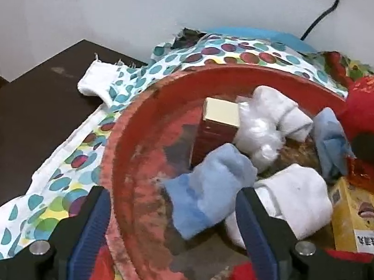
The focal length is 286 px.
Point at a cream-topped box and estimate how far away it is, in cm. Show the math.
Position in the image: (219, 120)
Edge pixels: (196, 130), (232, 139)
Size in pixels = sqrt((232 - 196)^2 + (139 - 130)^2) = 37 px
Real size: about 2.9 cm
Depth = focal length * real size / size in pixels = 286 * 2.9 / 37 = 22.4 cm
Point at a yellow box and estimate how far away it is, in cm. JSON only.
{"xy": [363, 222], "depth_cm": 19.0}
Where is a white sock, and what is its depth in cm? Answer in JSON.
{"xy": [293, 203], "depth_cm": 18.2}
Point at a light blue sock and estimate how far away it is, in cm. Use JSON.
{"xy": [210, 194], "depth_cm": 17.6}
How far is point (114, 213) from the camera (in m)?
0.170
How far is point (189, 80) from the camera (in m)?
0.300
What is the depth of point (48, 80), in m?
0.552
